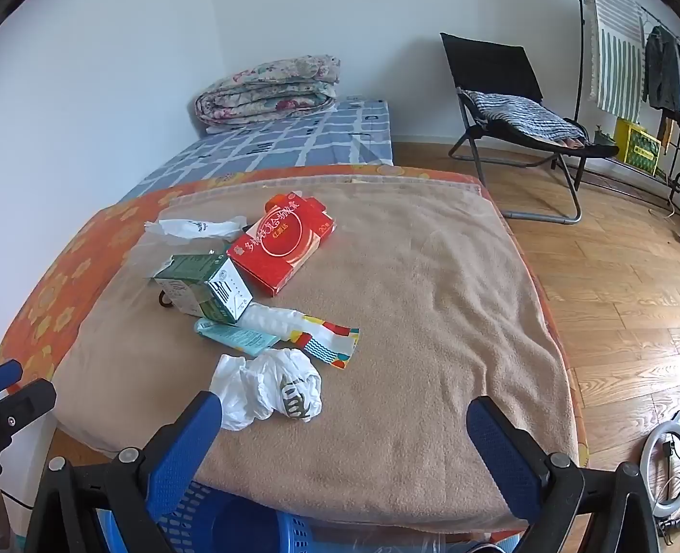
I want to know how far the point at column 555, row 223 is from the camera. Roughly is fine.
Looks like 100 cm.

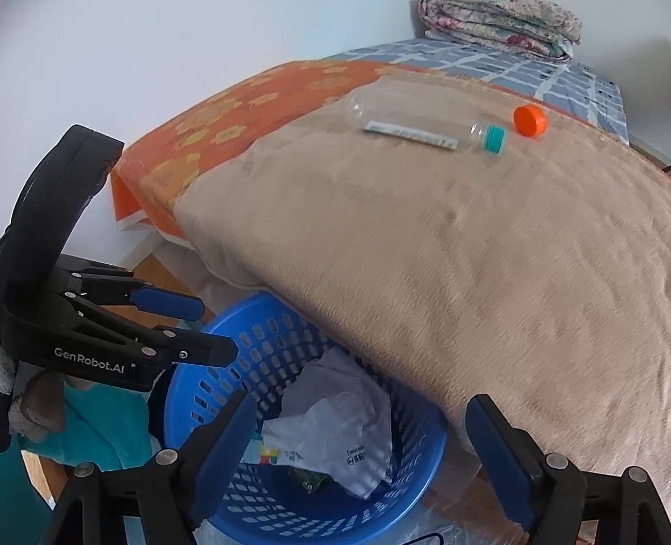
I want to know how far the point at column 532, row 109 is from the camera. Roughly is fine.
Looks like 32 cm.

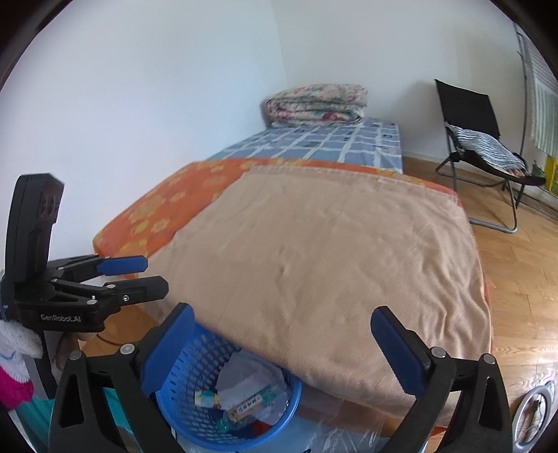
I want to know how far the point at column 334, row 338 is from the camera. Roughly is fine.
Looks like 25 cm.

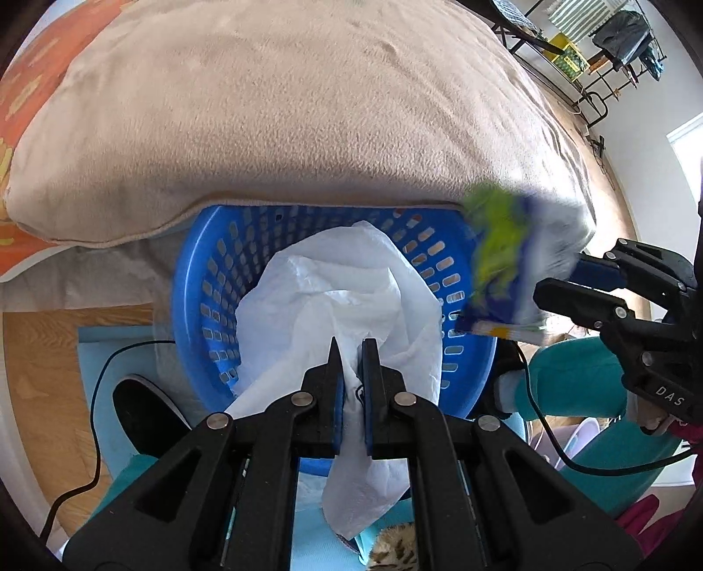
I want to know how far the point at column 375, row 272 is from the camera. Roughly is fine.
Looks like 16 cm.

